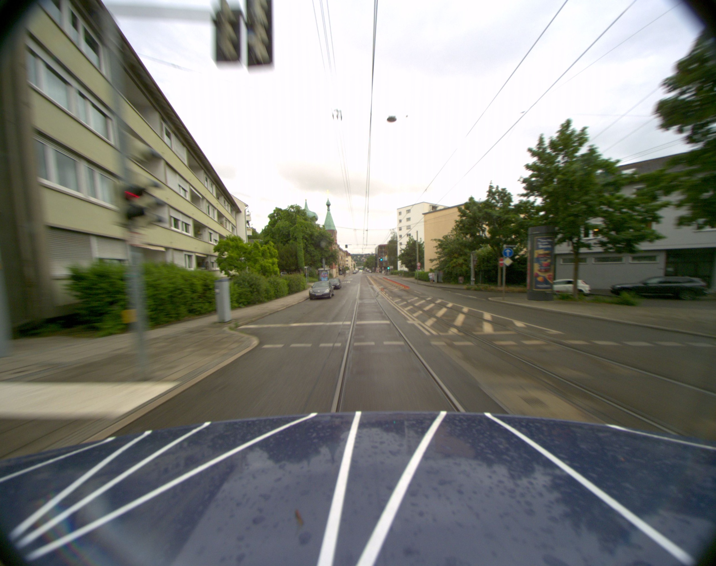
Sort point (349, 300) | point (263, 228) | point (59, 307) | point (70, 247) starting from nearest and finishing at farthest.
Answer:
point (59, 307), point (70, 247), point (349, 300), point (263, 228)

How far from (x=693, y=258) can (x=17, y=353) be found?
39679mm

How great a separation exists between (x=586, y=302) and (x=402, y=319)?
48.3 feet

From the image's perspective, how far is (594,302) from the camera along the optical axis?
1656 centimetres

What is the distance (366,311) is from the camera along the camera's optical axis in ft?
43.0

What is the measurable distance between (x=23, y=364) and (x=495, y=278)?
38.9 m

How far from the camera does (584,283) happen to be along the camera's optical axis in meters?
21.5

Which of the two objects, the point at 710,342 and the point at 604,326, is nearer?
the point at 710,342

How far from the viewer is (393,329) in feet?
29.0

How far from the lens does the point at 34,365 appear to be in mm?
5194

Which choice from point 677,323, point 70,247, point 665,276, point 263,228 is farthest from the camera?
point 263,228

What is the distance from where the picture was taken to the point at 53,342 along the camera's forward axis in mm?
7089

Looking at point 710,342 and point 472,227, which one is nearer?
point 710,342

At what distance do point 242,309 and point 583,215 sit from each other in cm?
2067

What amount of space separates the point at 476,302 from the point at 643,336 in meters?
9.88

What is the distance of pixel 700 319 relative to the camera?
1055 centimetres

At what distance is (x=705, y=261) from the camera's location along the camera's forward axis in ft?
67.9

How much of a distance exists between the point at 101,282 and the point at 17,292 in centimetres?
202

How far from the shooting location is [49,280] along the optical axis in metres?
7.43

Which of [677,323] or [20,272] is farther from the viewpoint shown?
[677,323]

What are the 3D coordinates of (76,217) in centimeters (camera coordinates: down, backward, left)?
(-234, -866, 973)

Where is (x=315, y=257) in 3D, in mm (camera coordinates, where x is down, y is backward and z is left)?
(-5970, -53943, 9426)

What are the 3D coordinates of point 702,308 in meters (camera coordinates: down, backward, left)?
(1.31, -14.90, -20.35)
